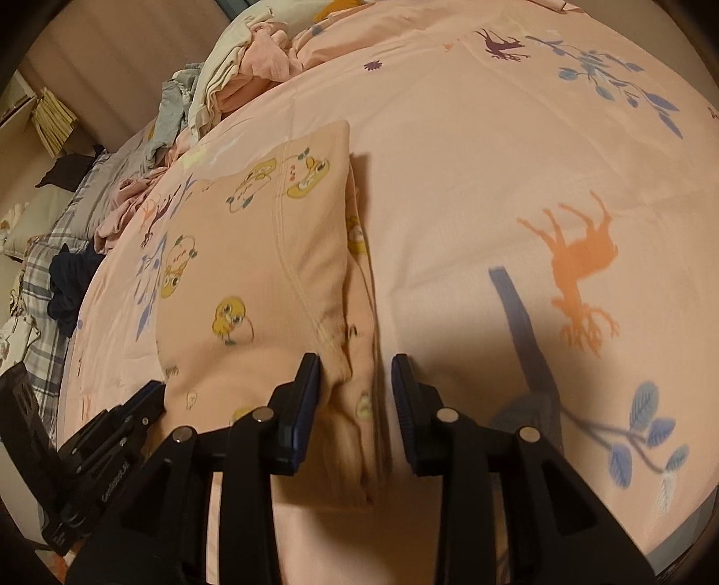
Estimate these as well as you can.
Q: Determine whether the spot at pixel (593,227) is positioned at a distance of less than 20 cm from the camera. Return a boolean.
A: true
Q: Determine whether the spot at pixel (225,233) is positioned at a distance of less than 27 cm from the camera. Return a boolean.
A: true
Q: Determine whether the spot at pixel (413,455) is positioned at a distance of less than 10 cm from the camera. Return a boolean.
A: true
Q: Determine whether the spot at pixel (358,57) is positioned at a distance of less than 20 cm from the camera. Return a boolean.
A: false
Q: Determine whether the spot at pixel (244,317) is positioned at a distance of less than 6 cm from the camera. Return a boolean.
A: false
